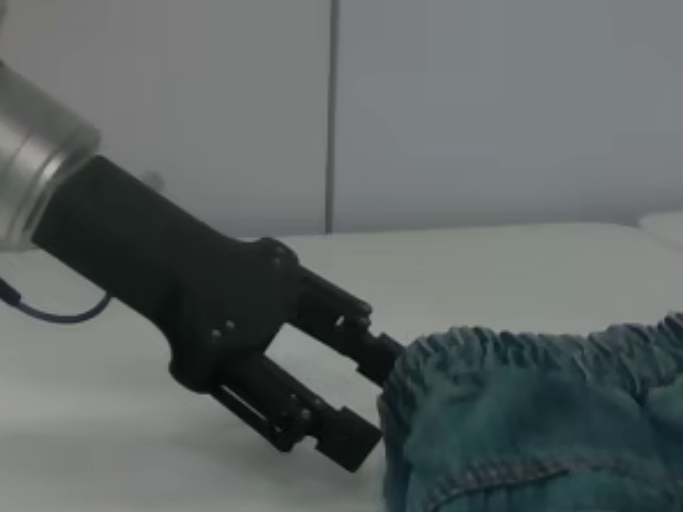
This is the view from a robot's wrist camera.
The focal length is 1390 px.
distance camera to the spot at pixel [321, 201]	863 mm
farther from lens, the spot at pixel [158, 411] or the spot at pixel [430, 58]	The spot at pixel [430, 58]
the spot at pixel [504, 28] camera depth	851 mm
the spot at pixel [635, 446] range from camera	499 mm
camera depth of the spot at pixel [538, 469]	469 mm
the spot at pixel [61, 501] camera depth	525 mm
